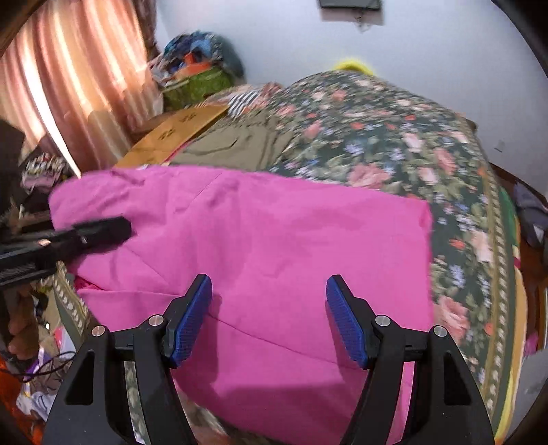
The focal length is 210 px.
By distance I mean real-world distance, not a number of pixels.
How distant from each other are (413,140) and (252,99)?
0.861 meters

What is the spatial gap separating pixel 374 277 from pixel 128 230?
0.551 ft

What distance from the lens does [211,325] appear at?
10.2 centimetres

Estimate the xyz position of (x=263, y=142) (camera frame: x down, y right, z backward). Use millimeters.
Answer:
(-158, -7, -372)

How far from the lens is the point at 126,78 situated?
111.7cm

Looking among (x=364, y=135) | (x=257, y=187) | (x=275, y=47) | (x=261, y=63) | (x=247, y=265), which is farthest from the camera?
(x=261, y=63)

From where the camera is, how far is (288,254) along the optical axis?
0.130 m

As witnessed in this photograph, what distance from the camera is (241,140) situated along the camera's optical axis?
380 millimetres

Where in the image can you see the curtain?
(51, 103)

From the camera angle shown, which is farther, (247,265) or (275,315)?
(247,265)

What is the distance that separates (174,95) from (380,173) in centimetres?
171.7

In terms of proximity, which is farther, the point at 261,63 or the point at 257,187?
the point at 261,63

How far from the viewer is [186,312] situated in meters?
0.075

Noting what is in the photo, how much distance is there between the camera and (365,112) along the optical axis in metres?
0.412

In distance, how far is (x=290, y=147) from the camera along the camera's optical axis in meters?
0.353

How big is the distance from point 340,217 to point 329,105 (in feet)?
1.651

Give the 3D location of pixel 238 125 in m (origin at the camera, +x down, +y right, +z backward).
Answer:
(-0.231, -0.066, -0.436)

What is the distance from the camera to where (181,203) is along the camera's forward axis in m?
0.155
